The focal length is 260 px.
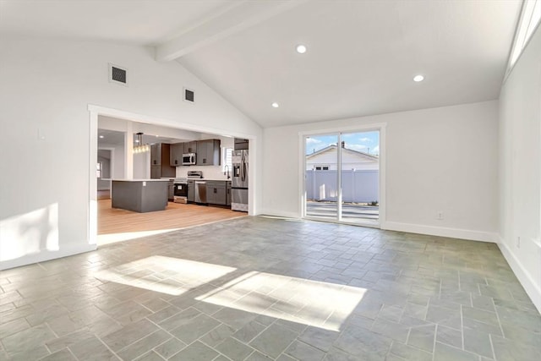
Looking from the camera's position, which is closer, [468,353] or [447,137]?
[468,353]

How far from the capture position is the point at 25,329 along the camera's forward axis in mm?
1854

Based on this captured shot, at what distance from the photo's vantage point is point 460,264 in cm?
324

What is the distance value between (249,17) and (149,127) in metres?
6.48

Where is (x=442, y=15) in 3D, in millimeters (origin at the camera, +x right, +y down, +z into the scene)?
(1979, -1896, 3006)

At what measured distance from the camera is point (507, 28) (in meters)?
2.97

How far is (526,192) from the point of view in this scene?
257cm

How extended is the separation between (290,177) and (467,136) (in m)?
3.65

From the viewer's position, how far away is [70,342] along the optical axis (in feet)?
5.60

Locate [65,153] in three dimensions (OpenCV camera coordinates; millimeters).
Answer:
(-2711, -358, 3455)

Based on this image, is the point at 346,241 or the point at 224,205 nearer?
the point at 346,241

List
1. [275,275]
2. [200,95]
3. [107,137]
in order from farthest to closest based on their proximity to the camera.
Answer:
[107,137]
[200,95]
[275,275]

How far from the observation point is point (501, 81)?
3877 mm

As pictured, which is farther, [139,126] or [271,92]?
[139,126]

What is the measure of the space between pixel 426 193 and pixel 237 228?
3.64m

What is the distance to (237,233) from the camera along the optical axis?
482cm

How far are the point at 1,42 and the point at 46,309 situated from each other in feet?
9.73

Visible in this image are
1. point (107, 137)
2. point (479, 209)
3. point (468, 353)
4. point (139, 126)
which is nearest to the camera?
point (468, 353)

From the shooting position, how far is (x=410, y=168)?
5004 millimetres

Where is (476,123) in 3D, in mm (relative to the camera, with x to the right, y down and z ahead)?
(3471, -969, 4406)

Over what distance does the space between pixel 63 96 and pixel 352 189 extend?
6.67 meters

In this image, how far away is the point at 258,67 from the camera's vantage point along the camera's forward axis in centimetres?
463

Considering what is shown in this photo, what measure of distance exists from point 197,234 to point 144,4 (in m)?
3.47
